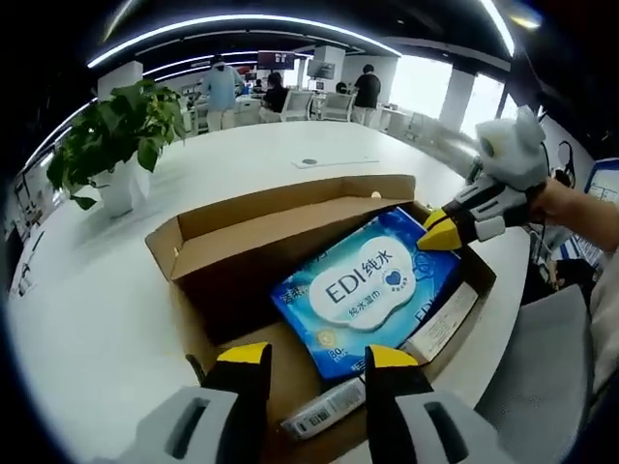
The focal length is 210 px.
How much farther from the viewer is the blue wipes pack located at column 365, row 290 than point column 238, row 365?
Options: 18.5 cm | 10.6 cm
10.6 cm
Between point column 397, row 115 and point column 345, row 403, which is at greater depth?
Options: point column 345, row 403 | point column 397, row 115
point column 397, row 115
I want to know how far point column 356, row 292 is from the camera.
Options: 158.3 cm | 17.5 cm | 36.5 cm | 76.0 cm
17.5 cm
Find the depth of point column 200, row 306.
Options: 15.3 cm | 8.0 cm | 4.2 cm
15.3 cm
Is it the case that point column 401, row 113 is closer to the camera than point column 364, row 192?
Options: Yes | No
No
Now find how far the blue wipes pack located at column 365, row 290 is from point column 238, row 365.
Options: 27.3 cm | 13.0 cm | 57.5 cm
13.0 cm
